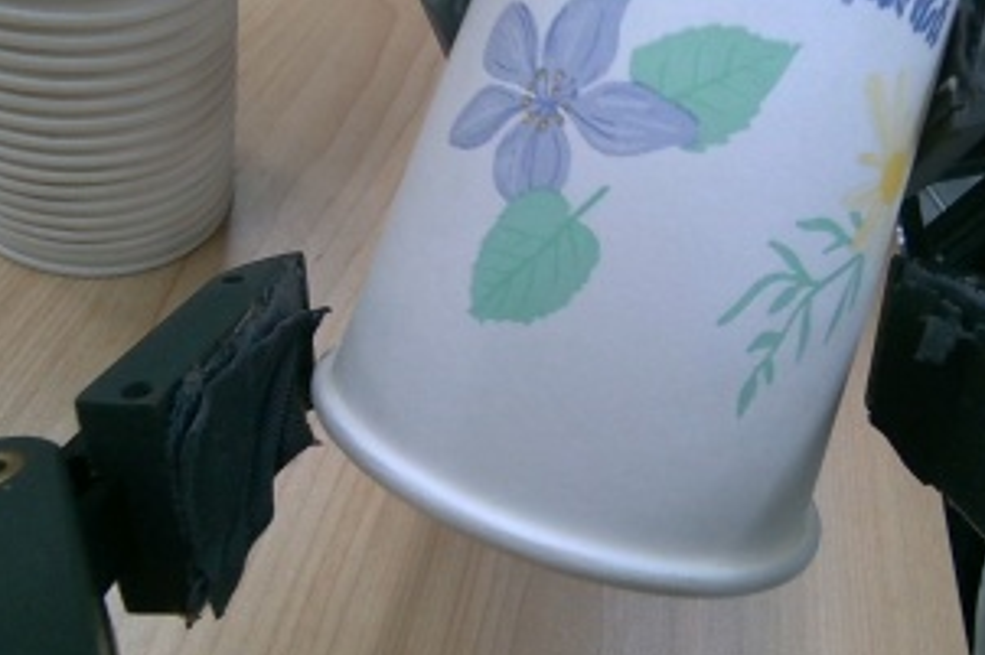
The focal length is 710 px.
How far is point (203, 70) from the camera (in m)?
0.162
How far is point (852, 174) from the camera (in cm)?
7.2
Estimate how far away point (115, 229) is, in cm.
17.9
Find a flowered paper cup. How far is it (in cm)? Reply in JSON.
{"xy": [582, 376], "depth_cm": 7.0}
